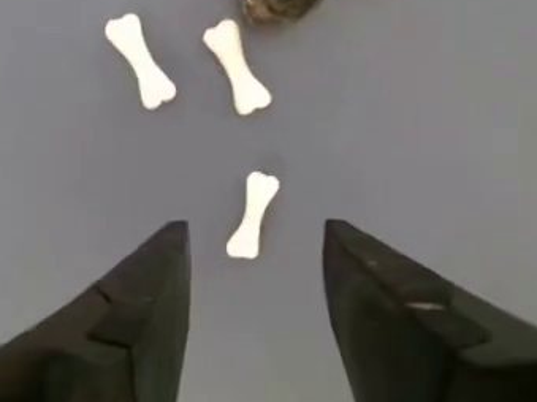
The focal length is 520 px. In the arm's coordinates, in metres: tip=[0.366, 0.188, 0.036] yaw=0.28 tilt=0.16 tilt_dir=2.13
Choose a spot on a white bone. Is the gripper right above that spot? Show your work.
White bone: at (252, 214)
Where the gripper would land: (255, 200)
Gap right in the image: about -0.001 m
Gap up in the image: about -0.004 m
Image right, in the arm's axes = (cos(yaw), sin(yaw)) = (cos(0.28), sin(0.28)) = (0.961, 0.276)
Image up, in the arm's axes = (-sin(yaw), cos(yaw)) = (-0.276, 0.961)
Move = gap right * image right + gap up * image up = -0.001 * (0.961, 0.276) + (-0.004) * (-0.276, 0.961) = (0.000, -0.004) m
Goal = tip + move = (0.366, 0.188) + (0.000, -0.004) = (0.366, 0.184) m
Length of the move = sqrt(0.000^2 + (-0.004)^2) = 0.004 m
Lined up (within 0.02 m)? 0.004 < 0.02, so yes
